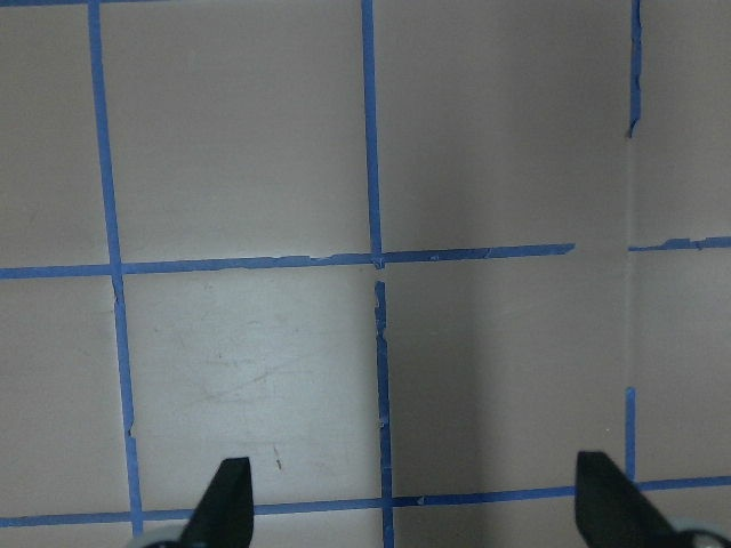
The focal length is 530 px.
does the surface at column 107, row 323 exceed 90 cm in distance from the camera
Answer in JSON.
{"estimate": false}

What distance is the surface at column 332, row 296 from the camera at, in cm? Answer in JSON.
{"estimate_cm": 49.3}

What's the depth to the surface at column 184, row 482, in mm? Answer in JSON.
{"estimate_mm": 504}

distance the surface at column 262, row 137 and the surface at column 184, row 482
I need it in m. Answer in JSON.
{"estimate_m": 0.332}

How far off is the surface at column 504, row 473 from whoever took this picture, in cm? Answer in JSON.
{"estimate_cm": 51.6}

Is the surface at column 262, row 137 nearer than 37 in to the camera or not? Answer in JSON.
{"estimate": true}

